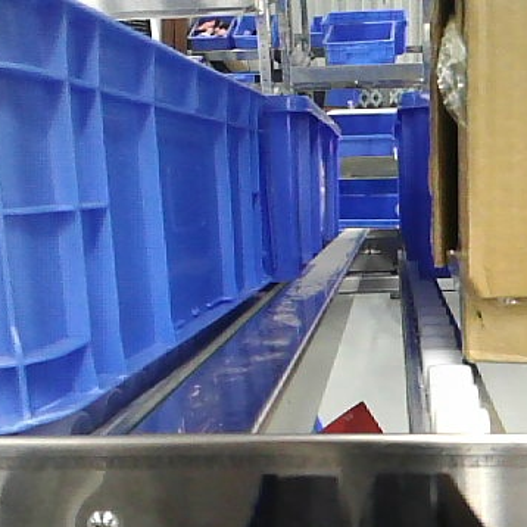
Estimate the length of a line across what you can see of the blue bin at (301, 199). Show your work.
True size ≈ 16.5 cm
Edge pixels: (301, 97), (301, 270)
Size in the image = 270 - 97 = 173 px
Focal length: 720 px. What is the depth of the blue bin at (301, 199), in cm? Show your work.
Depth = focal length × true size / size in the image = 720 × 16.5 / 173 = 68.7 cm
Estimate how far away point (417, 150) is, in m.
0.718
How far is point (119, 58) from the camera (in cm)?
32.7
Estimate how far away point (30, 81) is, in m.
0.265
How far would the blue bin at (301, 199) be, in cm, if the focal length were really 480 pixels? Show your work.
Depth = focal length × true size / size in the image = 480 × 16.5 / 173 = 45.8 cm
